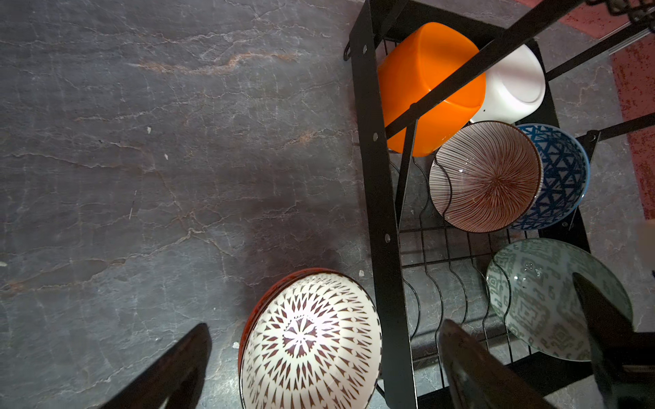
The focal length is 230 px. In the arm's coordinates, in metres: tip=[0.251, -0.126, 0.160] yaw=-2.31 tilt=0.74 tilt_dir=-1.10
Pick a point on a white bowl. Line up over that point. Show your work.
White bowl: pixel (510, 88)
Spot straight below the gripper: (286, 294)
Error right in the image ≈ 0.258 m
Error up in the image ≈ 0.217 m
Image right, in the arm's axes = (cos(yaw), sin(yaw)) = (cos(-2.31), sin(-2.31)) = (-0.674, -0.739)
Image up, in the arm's axes = (-sin(yaw), cos(yaw)) = (0.739, -0.674)
Move = error right × image right + error up × image up = 0.258 × (-0.674, -0.739) + 0.217 × (0.739, -0.674) = (-0.014, -0.337) m
Target = tip + move = (0.251, -0.126) + (-0.014, -0.337) = (0.237, -0.463) m
Length of the move = √((-0.014)² + (-0.337)²) = 0.337 m
Lined up already (within 0.02 m)? 0.337 ≥ 0.02, so no
